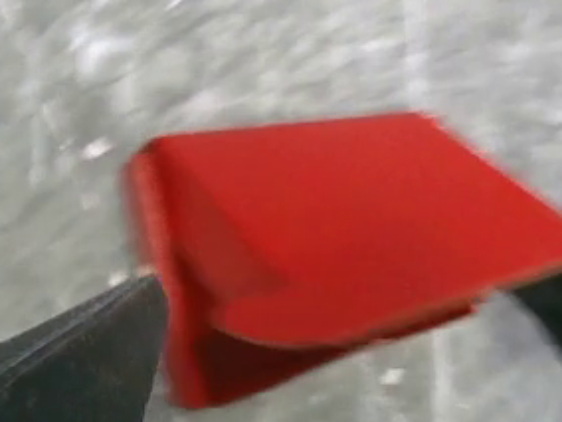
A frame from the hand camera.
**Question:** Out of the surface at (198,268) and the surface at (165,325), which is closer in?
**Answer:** surface at (165,325)

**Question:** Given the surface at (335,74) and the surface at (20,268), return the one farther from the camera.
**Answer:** surface at (335,74)

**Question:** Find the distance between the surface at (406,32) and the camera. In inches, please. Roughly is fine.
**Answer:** 14

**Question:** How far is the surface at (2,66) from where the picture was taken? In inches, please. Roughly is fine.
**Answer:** 11

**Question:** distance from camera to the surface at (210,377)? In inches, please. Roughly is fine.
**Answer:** 10

